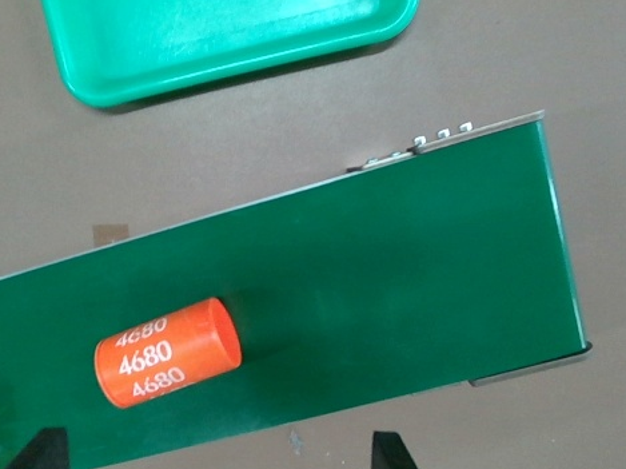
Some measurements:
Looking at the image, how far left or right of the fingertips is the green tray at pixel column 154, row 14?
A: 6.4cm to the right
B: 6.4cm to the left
B: 6.4cm to the left
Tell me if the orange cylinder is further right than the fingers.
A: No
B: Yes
A: No
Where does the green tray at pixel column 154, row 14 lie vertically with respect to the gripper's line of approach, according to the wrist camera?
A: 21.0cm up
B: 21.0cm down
A: 21.0cm up
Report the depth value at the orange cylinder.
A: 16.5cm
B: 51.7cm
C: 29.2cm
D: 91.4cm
C: 29.2cm
